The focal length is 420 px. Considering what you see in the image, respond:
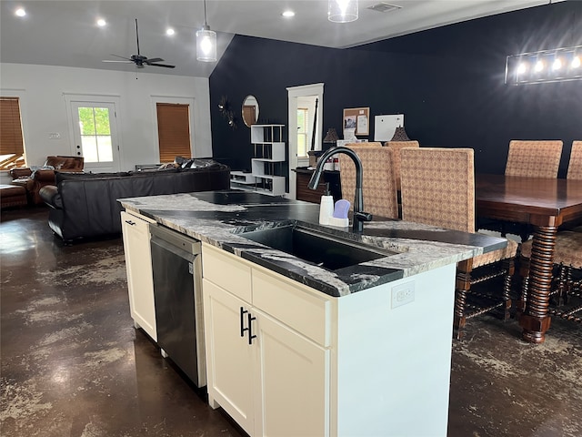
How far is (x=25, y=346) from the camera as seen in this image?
103 inches

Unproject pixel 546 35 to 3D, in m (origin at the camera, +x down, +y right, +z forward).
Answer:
(-1.81, 2.53, 4.21)

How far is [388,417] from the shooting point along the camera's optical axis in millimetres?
1363

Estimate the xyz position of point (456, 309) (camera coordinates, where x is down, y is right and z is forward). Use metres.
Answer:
(0.57, 1.03, 2.66)

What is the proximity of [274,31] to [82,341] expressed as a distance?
4022mm

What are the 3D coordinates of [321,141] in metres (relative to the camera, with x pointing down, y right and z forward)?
(-1.27, 0.50, 7.00)

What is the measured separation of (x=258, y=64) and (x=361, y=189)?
23.9 feet

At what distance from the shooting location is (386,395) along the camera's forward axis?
1.35 m

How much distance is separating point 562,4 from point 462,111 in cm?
134

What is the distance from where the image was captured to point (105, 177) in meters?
5.22

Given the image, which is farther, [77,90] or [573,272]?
[77,90]

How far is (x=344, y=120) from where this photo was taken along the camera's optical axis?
647 cm

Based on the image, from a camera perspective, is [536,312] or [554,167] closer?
[536,312]

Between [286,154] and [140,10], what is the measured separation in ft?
13.3

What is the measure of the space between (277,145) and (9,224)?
447cm

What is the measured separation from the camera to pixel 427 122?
17.5ft

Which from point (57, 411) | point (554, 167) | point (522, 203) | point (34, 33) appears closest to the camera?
point (57, 411)

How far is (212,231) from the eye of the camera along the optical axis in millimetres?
1772

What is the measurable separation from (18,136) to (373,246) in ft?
28.9

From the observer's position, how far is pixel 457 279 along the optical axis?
2.55 metres

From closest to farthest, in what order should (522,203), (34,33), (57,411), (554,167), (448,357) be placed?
1. (448,357)
2. (57,411)
3. (522,203)
4. (554,167)
5. (34,33)

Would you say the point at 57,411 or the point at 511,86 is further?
the point at 511,86

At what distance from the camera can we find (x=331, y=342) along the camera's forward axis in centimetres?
118
